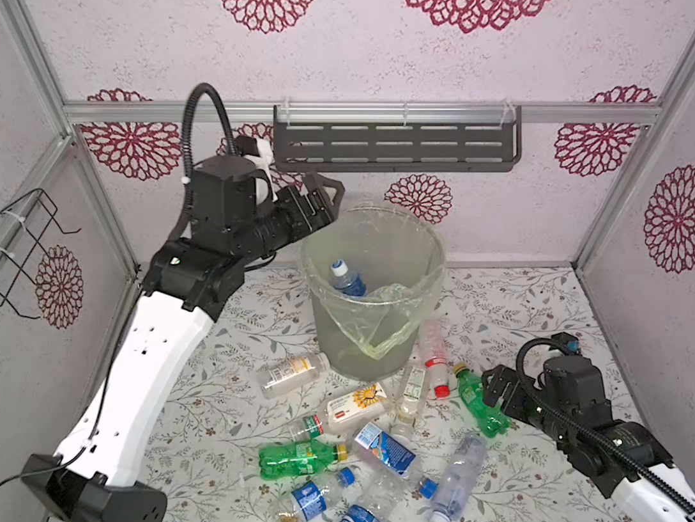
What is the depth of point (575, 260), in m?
1.26
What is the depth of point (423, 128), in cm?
96.3
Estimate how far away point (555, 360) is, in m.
0.62
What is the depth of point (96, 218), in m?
1.11
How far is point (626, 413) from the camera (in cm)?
96.8
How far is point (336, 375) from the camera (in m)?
1.02
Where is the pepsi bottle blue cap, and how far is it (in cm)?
(307, 501), 80.5 cm
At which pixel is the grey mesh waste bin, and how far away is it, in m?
(335, 352), 1.001 m
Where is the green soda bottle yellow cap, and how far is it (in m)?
(308, 456), 0.853 m
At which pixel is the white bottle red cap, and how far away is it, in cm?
(433, 331), 103.9 cm
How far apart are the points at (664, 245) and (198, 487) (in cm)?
104.3
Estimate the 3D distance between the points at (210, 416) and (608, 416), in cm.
70.7
